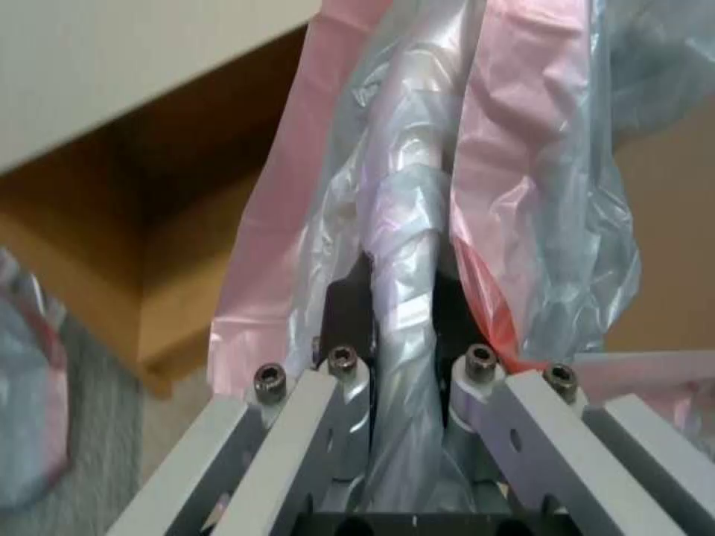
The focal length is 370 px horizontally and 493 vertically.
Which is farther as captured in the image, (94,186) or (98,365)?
(98,365)

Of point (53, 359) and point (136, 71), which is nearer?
point (136, 71)

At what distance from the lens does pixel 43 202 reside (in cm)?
35.5

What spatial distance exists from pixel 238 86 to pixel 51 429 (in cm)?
44.5

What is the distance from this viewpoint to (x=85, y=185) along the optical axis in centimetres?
43.5

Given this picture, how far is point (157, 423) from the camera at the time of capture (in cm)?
47.0

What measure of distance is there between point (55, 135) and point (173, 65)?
9.6 centimetres

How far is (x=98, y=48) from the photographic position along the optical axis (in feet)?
0.839

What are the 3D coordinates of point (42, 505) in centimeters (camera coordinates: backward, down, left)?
(-44.6, 22.0, 38.8)

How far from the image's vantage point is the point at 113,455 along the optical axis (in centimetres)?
46.2

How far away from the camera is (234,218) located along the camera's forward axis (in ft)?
1.754

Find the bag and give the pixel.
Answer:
[406,246]

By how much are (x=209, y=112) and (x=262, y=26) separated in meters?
0.370

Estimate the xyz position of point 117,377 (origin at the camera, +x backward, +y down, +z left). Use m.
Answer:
(-0.521, 0.120, 0.345)

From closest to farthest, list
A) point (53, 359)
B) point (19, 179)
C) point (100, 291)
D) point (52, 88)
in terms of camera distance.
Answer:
1. point (52, 88)
2. point (19, 179)
3. point (100, 291)
4. point (53, 359)

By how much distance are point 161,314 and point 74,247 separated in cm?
11.5

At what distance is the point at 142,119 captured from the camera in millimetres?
582

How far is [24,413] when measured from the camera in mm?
447
